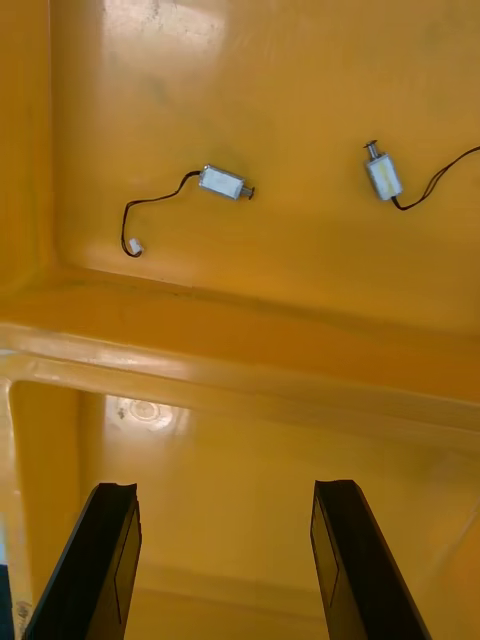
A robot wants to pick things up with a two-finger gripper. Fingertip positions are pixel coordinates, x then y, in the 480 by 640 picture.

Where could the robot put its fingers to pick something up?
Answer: [[347, 187], [410, 151]]

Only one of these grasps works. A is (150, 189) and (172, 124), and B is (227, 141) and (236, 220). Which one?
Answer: B

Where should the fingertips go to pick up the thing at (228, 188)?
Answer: [[216, 215], [239, 151]]

